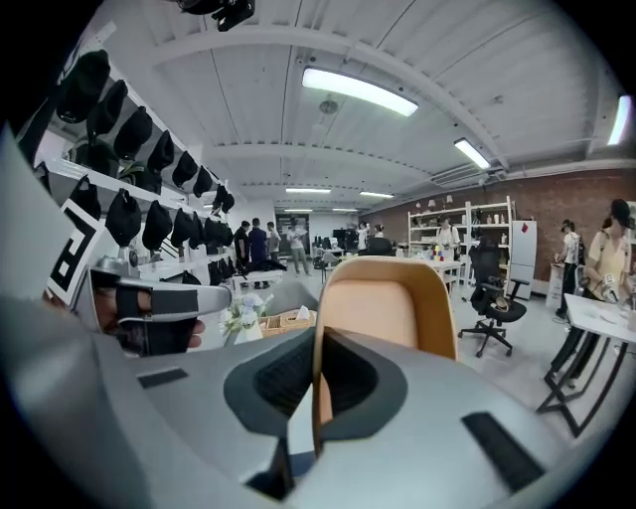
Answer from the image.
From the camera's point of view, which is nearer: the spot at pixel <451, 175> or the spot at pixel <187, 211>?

the spot at pixel <187, 211>

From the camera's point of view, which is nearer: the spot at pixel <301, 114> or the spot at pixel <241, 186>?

the spot at pixel <301, 114>

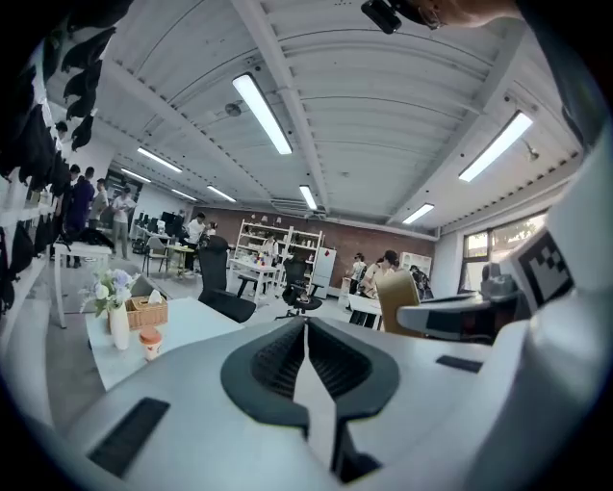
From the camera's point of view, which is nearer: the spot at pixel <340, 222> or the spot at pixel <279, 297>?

the spot at pixel <279, 297>

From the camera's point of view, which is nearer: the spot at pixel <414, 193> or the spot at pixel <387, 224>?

the spot at pixel <414, 193>

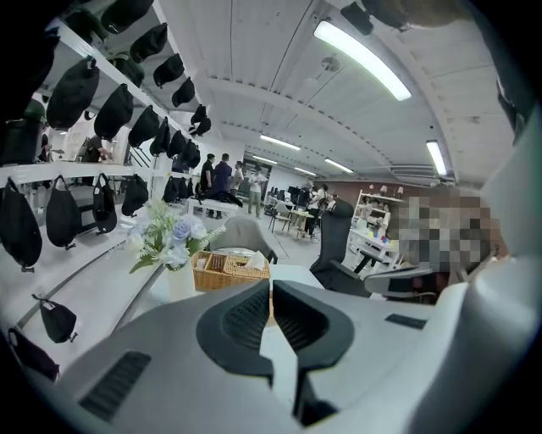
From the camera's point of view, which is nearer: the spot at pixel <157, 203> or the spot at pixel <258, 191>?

the spot at pixel <157, 203>

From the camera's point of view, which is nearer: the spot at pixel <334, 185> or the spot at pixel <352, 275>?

the spot at pixel <352, 275>

